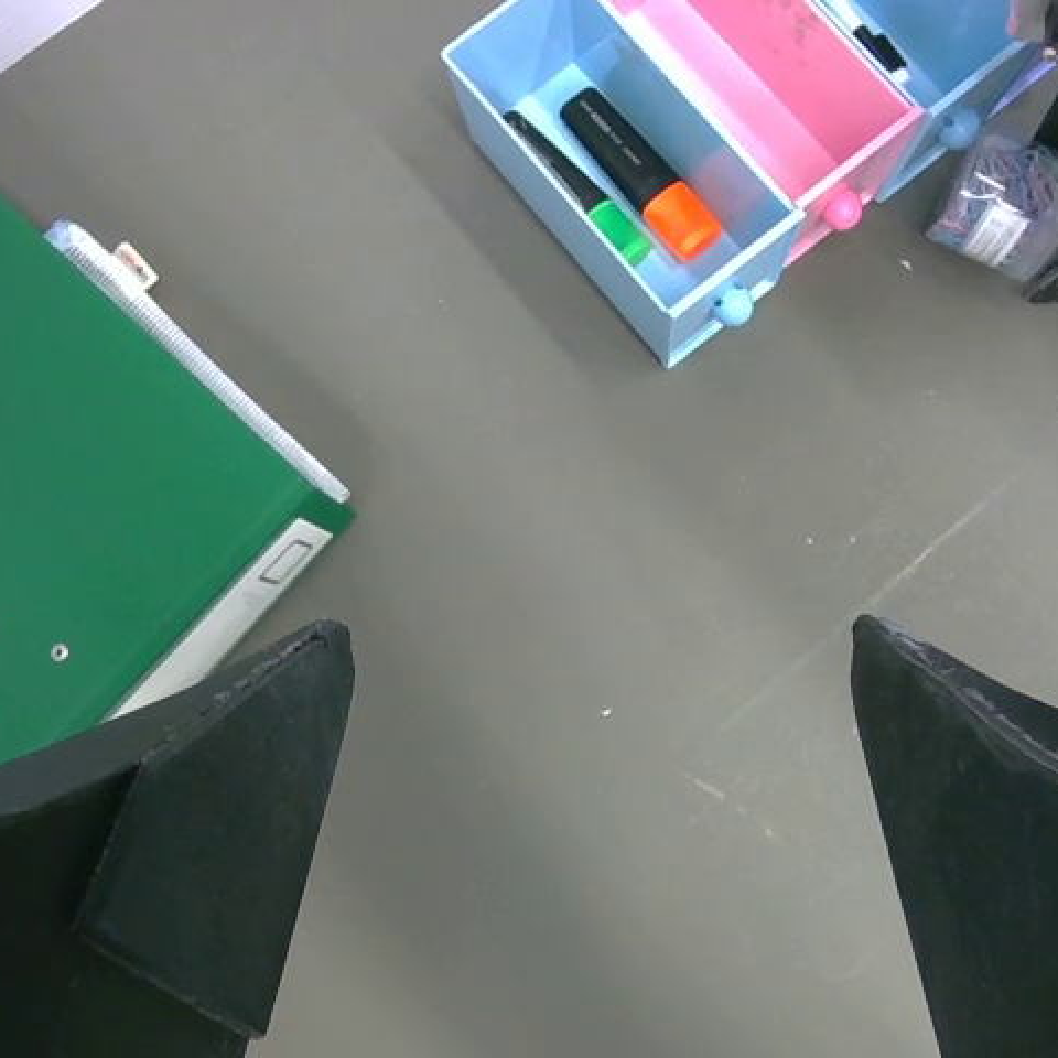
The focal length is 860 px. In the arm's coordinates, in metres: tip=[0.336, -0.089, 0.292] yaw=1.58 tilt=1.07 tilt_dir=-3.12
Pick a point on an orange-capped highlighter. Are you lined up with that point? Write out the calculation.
Orange-capped highlighter: at (627, 155)
Going straight down, the gripper lands at: (617, 683)
Gap right in the picture ≈ 0.006 m
Gap up in the picture ≈ 0.263 m
Picture right, in the arm's axes = (cos(yaw), sin(yaw)) = (cos(1.58), sin(1.58)) = (-0.009, 1.000)
Picture up, in the arm's axes = (-sin(yaw), cos(yaw)) = (-1.000, -0.009)
Move = gap right × picture right + gap up × picture up = 0.006 × (-0.009, 1.000) + 0.263 × (-1.000, -0.009) = (-0.263, 0.004) m
Goal = tip + move = (0.336, -0.089) + (-0.263, 0.004) = (0.073, -0.085) m
Distance to move = √((-0.263)² + 0.004²) = 0.263 m
Lined up (within 0.02 m)? 0.263 ≥ 0.02, so no
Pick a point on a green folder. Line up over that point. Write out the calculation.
Green folder: at (87, 527)
Going straight down, the gripper lands at: (617, 683)
Gap right in the picture ≈ -0.218 m
Gap up in the picture ≈ 0.061 m
Picture right, in the arm's axes = (cos(yaw), sin(yaw)) = (cos(1.58), sin(1.58)) = (-0.009, 1.000)
Picture up, in the arm's axes = (-sin(yaw), cos(yaw)) = (-1.000, -0.009)
Move = gap right × picture right + gap up × picture up = -0.218 × (-0.009, 1.000) + 0.061 × (-1.000, -0.009) = (-0.059, -0.219) m
Goal = tip + move = (0.336, -0.089) + (-0.059, -0.219) = (0.277, -0.308) m
Distance to move = √((-0.059)² + (-0.219)²) = 0.227 m
Already lined up (within 0.02 m)? 0.227 ≥ 0.02, so no
